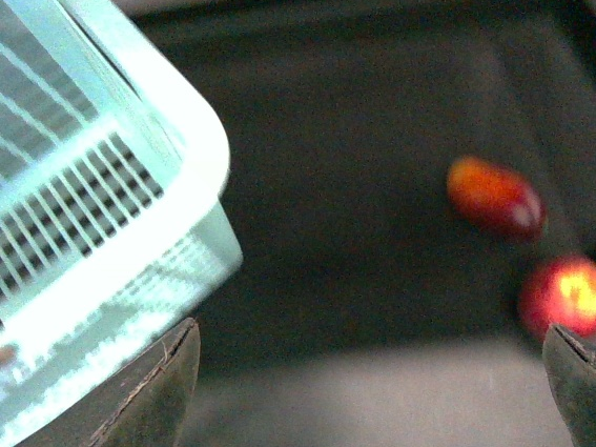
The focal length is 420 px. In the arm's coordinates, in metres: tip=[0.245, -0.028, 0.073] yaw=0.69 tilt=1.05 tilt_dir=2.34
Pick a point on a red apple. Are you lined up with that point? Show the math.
Red apple: pixel (568, 293)
Going straight down, the gripper lands at: (390, 443)
Gap right in the image ≈ 0.163 m
Gap up in the image ≈ 0.117 m
Image right, in the arm's axes = (cos(yaw), sin(yaw)) = (cos(0.69), sin(0.69)) = (0.771, 0.637)
Image up, in the arm's axes = (-sin(yaw), cos(yaw)) = (-0.637, 0.771)
Move = gap right × image right + gap up × image up = 0.163 × (0.771, 0.637) + 0.117 × (-0.637, 0.771) = (0.051, 0.194) m
Target = tip + move = (0.245, -0.028) + (0.051, 0.194) = (0.296, 0.166) m
Distance to move = √(0.051² + 0.194²) = 0.201 m
Lined up (within 0.02 m)? 0.201 ≥ 0.02, so no
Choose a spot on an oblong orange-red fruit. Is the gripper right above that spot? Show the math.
Oblong orange-red fruit: pixel (494, 197)
Going straight down, the gripper lands at: (390, 443)
Gap right in the image ≈ 0.121 m
Gap up in the image ≈ 0.235 m
Image right, in the arm's axes = (cos(yaw), sin(yaw)) = (cos(0.69), sin(0.69)) = (0.771, 0.637)
Image up, in the arm's axes = (-sin(yaw), cos(yaw)) = (-0.637, 0.771)
Move = gap right × image right + gap up × image up = 0.121 × (0.771, 0.637) + 0.235 × (-0.637, 0.771) = (-0.056, 0.258) m
Target = tip + move = (0.245, -0.028) + (-0.056, 0.258) = (0.189, 0.230) m
Distance to move = √((-0.056)² + 0.258²) = 0.264 m
Lined up (within 0.02 m)? 0.264 ≥ 0.02, so no
